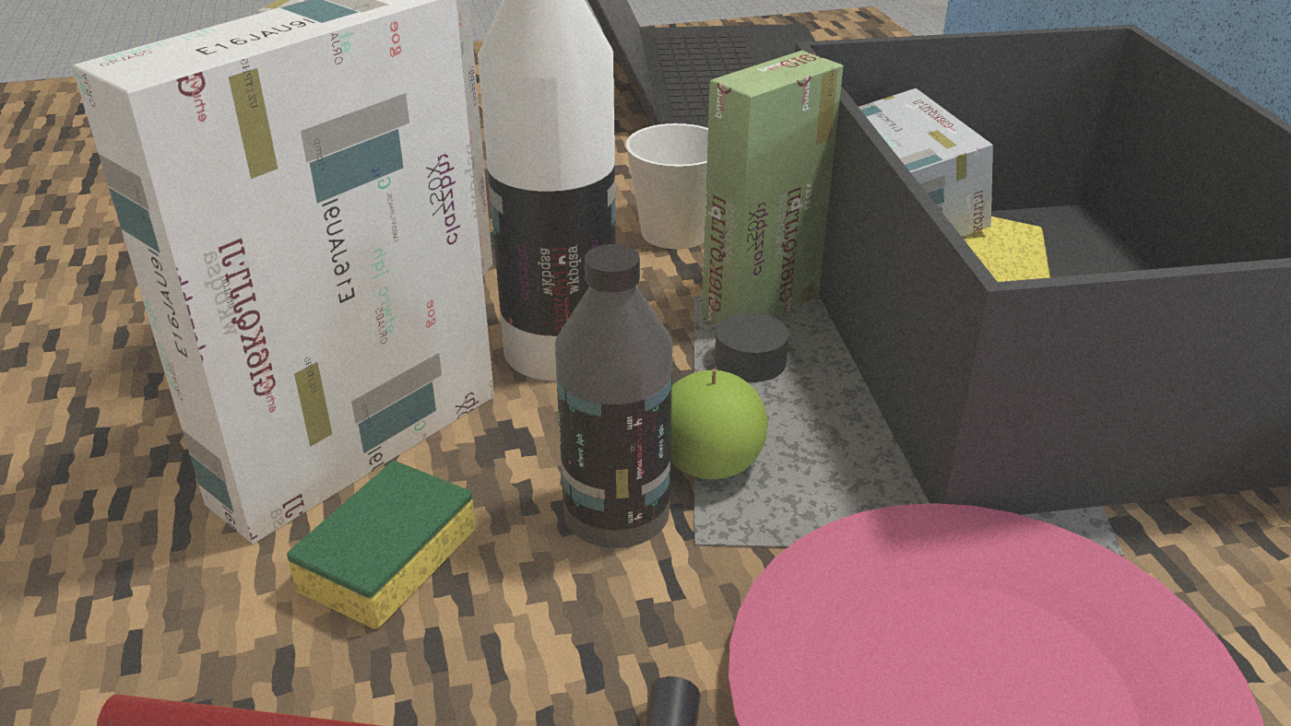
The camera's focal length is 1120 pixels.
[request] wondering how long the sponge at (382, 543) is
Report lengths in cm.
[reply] 10.0 cm
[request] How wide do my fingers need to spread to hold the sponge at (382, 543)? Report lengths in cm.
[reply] 6.9 cm
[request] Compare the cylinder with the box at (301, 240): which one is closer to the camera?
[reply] The box
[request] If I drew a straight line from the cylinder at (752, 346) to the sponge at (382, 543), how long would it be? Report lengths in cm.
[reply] 30.8 cm
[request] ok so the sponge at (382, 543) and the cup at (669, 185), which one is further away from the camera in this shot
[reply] The cup
